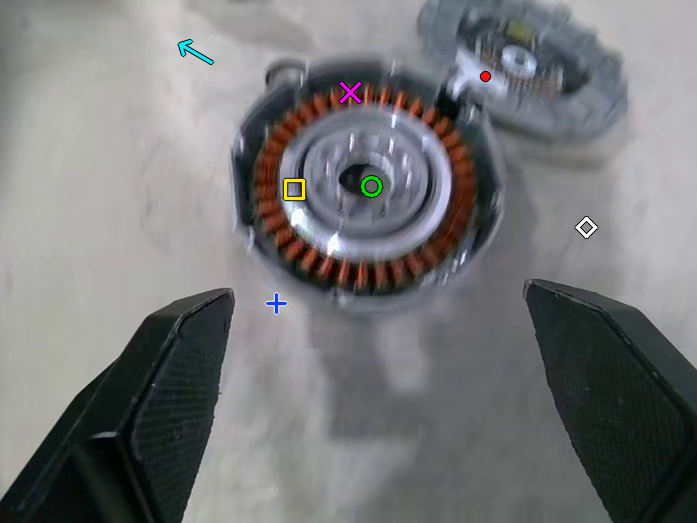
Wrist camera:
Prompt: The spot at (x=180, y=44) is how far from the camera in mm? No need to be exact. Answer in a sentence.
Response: Seen from the camera, the spot at (x=180, y=44) lies at a depth of 201 mm.

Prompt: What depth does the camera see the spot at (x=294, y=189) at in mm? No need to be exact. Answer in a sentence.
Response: Measured from the camera, the spot at (x=294, y=189) is 149 mm away.

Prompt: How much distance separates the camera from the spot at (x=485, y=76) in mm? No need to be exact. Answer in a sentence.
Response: Relative to the camera, the spot at (x=485, y=76) sits at a depth of 178 mm.

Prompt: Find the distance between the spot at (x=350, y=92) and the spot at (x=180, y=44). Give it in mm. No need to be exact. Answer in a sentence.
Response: distance from the spot at (x=350, y=92) to the spot at (x=180, y=44) is roughly 98 mm

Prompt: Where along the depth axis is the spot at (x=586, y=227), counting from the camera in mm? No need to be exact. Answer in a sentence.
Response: From where the picture was taken, the spot at (x=586, y=227) is about 175 mm away.

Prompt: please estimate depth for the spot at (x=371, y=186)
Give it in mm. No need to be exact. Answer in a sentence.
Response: The spot at (x=371, y=186) appears at a camera distance of 159 mm.

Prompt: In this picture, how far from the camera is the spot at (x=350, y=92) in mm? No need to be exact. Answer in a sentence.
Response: The image puts the spot at (x=350, y=92) at a depth of 160 mm.

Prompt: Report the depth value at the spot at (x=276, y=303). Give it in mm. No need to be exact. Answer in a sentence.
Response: In camera coordinates, the spot at (x=276, y=303) has a depth of 163 mm.

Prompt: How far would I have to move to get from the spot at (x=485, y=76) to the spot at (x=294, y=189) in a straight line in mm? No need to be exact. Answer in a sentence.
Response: distance from the spot at (x=485, y=76) to the spot at (x=294, y=189) is roughly 96 mm

